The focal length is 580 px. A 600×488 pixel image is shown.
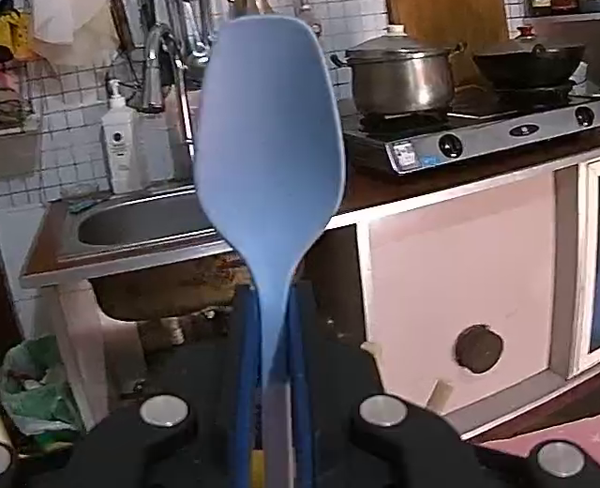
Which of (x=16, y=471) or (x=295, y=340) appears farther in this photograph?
(x=295, y=340)

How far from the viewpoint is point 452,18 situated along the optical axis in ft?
5.30

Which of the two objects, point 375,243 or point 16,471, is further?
point 375,243

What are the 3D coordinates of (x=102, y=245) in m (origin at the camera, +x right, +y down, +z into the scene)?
(-0.350, 0.009, 0.992)

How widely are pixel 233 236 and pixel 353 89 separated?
123.8 cm

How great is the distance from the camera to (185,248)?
95.3cm

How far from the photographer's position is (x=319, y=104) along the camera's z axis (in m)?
0.12

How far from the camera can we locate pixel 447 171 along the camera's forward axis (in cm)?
117.4

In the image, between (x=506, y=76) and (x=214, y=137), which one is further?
(x=506, y=76)

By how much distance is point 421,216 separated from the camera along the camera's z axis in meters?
1.16

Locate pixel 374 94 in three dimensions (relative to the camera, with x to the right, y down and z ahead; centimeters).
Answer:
(16.9, -33.0, 125.4)

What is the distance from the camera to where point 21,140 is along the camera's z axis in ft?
4.41

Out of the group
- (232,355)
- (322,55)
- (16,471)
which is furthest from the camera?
(322,55)

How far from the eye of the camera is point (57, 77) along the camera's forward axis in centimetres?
132.9

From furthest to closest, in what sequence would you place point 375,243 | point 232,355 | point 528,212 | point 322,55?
point 528,212, point 375,243, point 322,55, point 232,355

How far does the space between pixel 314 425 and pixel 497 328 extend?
1373 mm

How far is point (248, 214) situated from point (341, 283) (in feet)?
3.42

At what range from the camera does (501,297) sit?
4.352 feet

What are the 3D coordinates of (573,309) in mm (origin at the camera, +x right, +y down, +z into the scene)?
(696, 187, 1363)

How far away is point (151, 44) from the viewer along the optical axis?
1.31 m

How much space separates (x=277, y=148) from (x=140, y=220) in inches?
43.55

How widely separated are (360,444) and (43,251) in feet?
3.40

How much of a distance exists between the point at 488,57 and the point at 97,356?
115.6 cm
